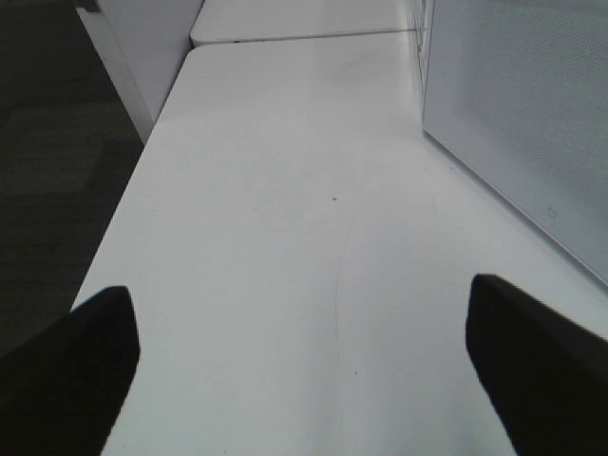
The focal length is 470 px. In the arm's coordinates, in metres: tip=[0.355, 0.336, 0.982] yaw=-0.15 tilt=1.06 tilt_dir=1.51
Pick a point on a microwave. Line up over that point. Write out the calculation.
Microwave: at (514, 70)
Going straight down, the gripper lands: below the picture
Gap right in the picture ≈ 0.152 m
Gap up in the picture ≈ 0.268 m
Picture right, in the arm's axes = (cos(yaw), sin(yaw)) = (cos(-0.15), sin(-0.15)) = (0.989, -0.149)
Picture up, in the arm's axes = (-sin(yaw), cos(yaw)) = (0.149, 0.989)
Move = gap right · picture right + gap up · picture up = 0.152 · (0.989, -0.149) + 0.268 · (0.149, 0.989) = (0.190, 0.242) m
Goal = tip + move = (0.355, 0.336) + (0.190, 0.242) = (0.545, 0.578) m
Length of the move = √(0.190² + 0.242²) = 0.308 m
Lined up already (within 0.02 m)? 0.308 ≥ 0.02, so no
